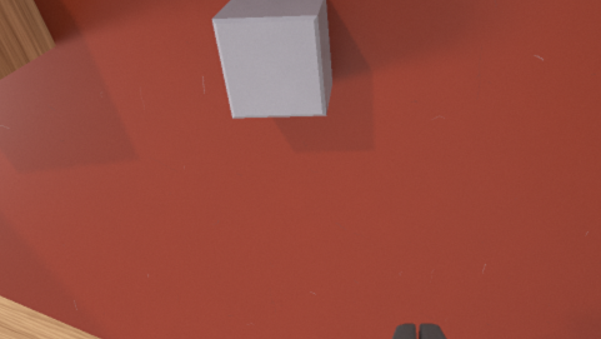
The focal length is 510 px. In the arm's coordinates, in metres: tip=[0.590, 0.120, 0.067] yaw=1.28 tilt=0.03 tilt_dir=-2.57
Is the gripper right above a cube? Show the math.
Cube: at (275, 55)
Spot straight below the gripper: (396, 85)
Offset right in the image ≈ -0.045 m
Offset up in the image ≈ 0.025 m
Image right, in the arm's axes = (cos(yaw), sin(yaw)) = (cos(1.28), sin(1.28)) = (0.287, 0.958)
Image up, in the arm's axes = (-sin(yaw), cos(yaw)) = (-0.958, 0.287)
Move = offset right × image right + offset up × image up = -0.045 × (0.287, 0.958) + 0.025 × (-0.958, 0.287) = (-0.037, -0.036) m
New position = tip + move = (0.590, 0.120) + (-0.037, -0.036) = (0.553, 0.084) m
Distance to move = √((-0.037)² + (-0.036)²) = 0.052 m
Lined up (within 0.02 m)? 0.052 ≥ 0.02, so no
